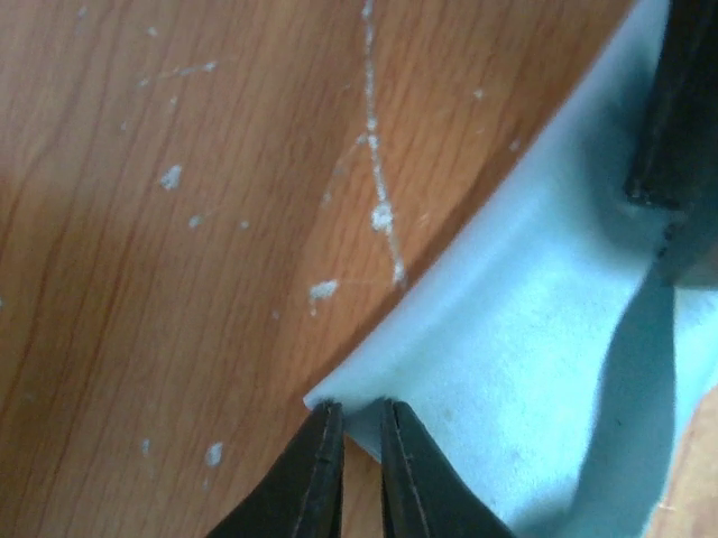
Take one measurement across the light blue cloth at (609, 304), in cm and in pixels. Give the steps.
Actual size ≈ 5.7 cm
Edge pixels: (488, 203), (708, 388)
Size in the image = √((708 − 488)² + (388 − 203)²) = 287 px
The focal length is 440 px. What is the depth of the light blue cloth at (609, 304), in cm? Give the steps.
Depth = focal length × actual size / size in the image = 440 × 5.7 / 287 = 8.7 cm
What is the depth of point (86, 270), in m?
0.110
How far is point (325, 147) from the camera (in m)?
0.100
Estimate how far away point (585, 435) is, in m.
0.090
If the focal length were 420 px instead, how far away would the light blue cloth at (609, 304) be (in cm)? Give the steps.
Depth = focal length × actual size / size in the image = 420 × 5.7 / 287 = 8.3 cm
